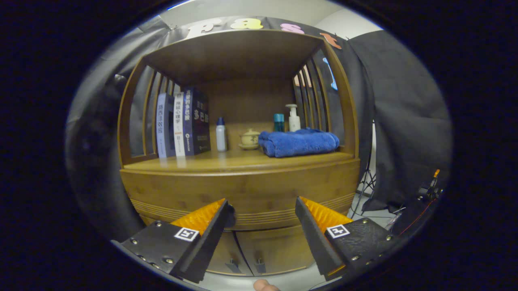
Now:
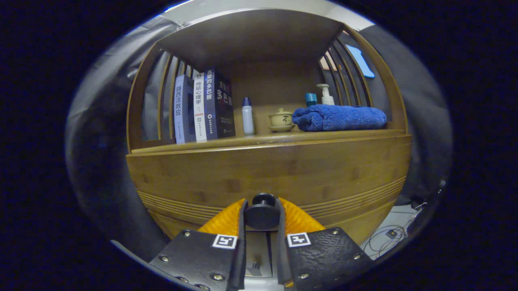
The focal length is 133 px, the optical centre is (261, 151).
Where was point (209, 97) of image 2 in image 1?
[187, 117]
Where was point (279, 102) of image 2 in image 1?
[251, 120]
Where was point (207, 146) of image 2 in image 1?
[184, 170]
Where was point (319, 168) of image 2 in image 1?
[263, 190]
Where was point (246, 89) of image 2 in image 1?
[222, 106]
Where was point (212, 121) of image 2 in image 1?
[189, 140]
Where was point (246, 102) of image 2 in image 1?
[220, 122]
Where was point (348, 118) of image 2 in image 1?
[296, 148]
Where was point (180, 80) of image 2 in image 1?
[162, 98]
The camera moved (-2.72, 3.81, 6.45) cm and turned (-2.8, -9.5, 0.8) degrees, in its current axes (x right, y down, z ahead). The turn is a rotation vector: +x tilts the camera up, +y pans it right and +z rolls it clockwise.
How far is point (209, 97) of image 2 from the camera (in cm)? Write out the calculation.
Match in image 1: (187, 117)
Lens distortion: too large to triangulate
Depth by eye ≈ 33.0 cm
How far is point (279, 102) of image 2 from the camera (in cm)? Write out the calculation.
Match in image 1: (251, 120)
Lens distortion: too large to triangulate
Depth by eye ≈ 47.8 cm
